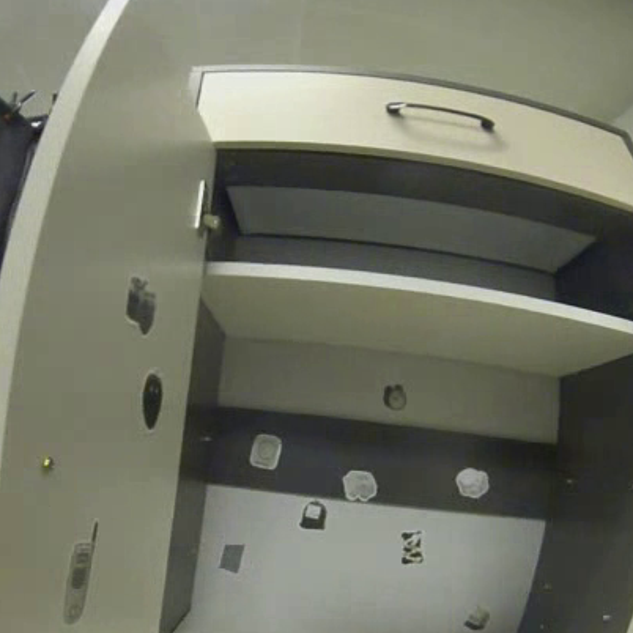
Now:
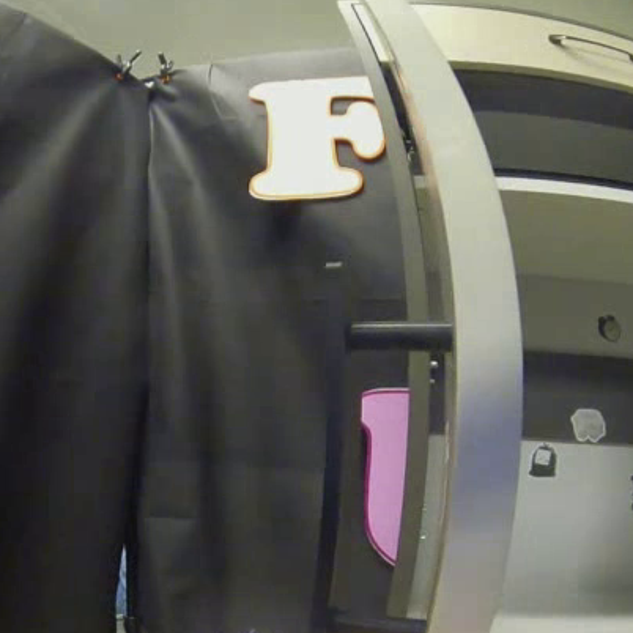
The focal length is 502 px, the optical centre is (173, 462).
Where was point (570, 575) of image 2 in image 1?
[339, 620]
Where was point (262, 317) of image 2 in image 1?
hidden
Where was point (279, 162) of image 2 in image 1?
hidden
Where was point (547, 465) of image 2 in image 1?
[317, 519]
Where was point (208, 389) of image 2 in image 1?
hidden
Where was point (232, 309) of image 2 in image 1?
hidden
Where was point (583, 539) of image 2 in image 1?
[352, 585]
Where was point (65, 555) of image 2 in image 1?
out of view
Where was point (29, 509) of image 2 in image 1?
out of view
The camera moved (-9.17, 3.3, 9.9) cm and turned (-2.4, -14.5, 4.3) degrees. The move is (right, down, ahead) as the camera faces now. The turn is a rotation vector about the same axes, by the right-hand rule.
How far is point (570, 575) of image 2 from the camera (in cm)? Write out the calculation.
Same point in image 1: (339, 620)
Lens distortion: too large to triangulate
Depth ~ 45.8 cm
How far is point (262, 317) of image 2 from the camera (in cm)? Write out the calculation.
Same point in image 1: hidden, so can't triangulate
Depth ~ 75.0 cm
